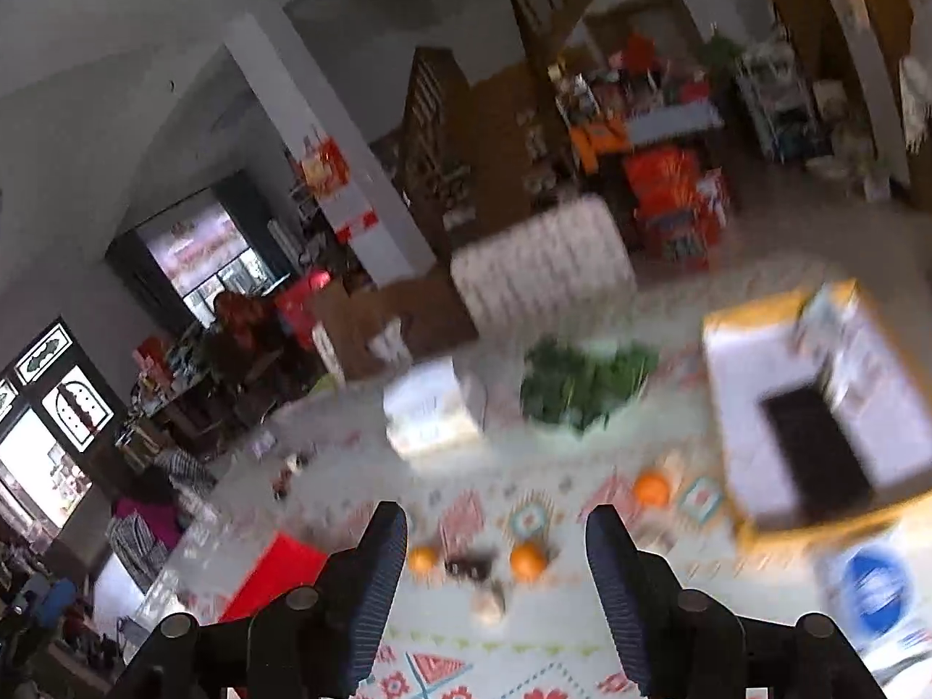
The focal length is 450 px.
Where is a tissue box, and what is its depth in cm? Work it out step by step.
Location: (434, 409)
Opposite edges: (423, 365), (444, 447)
Span in pixels = √((444 − 423)² + (447 − 365)²) = 85 px
Real span ≈ 12.3 cm
Distance from the camera = focal length × real span / span in pixels = 450 × 12.3 / 85 = 65.1 cm
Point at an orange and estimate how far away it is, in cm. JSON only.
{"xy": [526, 560], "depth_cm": 38.9}
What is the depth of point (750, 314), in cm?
48.3
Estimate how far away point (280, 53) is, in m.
1.937
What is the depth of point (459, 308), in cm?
111.3
